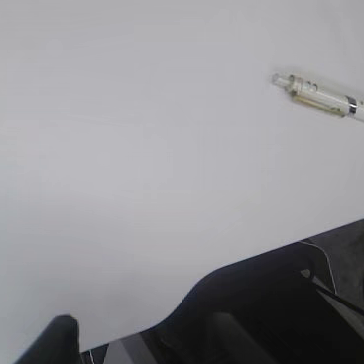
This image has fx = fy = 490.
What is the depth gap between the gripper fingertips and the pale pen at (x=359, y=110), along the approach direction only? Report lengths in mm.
Approx. 251 mm.
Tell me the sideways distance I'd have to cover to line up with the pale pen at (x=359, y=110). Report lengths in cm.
15.4 cm right, roughly.
